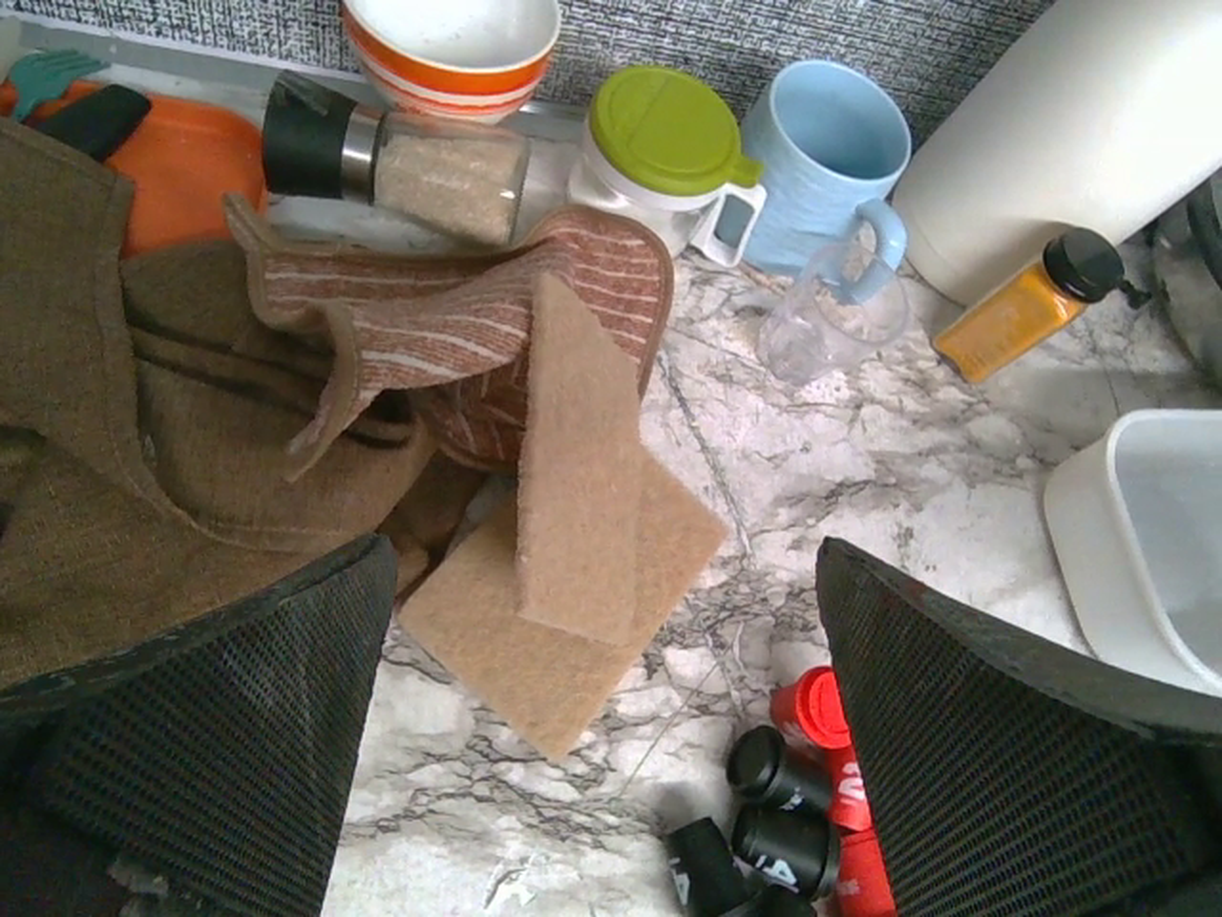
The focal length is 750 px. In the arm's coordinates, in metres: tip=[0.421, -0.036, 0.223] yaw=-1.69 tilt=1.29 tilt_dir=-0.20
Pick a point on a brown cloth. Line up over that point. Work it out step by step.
Brown cloth: pixel (149, 511)
Where the gripper would land: (469, 677)
Error right in the picture ≈ -0.127 m
Error up in the picture ≈ 0.049 m
Picture right, in the arm's axes = (cos(yaw), sin(yaw)) = (cos(-1.69), sin(-1.69)) = (-0.119, -0.993)
Picture up, in the arm's axes = (-sin(yaw), cos(yaw)) = (0.993, -0.119)
Move = error right * picture right + error up * picture up = -0.127 * (-0.119, -0.993) + 0.049 * (0.993, -0.119) = (0.064, 0.120) m
New position = tip + move = (0.421, -0.036) + (0.064, 0.120) = (0.485, 0.084) m
Distance to move = sqrt(0.064^2 + 0.120^2) = 0.136 m
Lined up already (within 0.02 m)? 0.136 >= 0.02, so no
